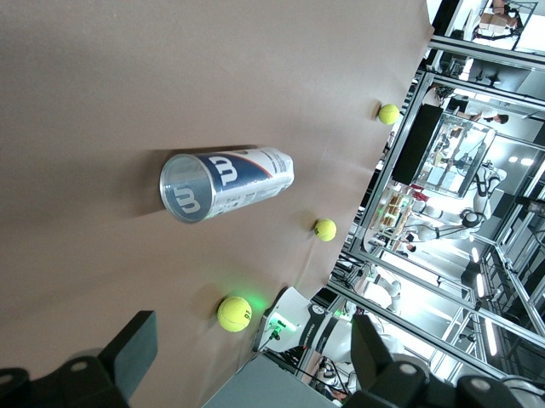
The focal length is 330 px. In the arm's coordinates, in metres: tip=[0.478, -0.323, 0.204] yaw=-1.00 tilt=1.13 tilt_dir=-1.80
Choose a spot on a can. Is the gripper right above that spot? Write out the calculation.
Can: pixel (203, 186)
Where the gripper would land: (27, 183)
Error right in the picture ≈ 0.130 m
Error up in the picture ≈ -0.080 m
Picture right, in the arm's axes = (cos(yaw), sin(yaw)) = (cos(-1.00), sin(-1.00)) = (0.540, -0.841)
Picture up, in the arm's axes = (-sin(yaw), cos(yaw)) = (0.841, 0.540)
Move = error right · picture right + error up · picture up = 0.130 · (0.540, -0.841) + (-0.080) · (0.841, 0.540) = (0.003, -0.153) m
Target = tip + move = (0.478, -0.323) + (0.003, -0.153) = (0.481, -0.476) m
Length of the move = √(0.003² + (-0.153)²) = 0.153 m
Lined up (within 0.02 m)? 0.153 ≥ 0.02, so no
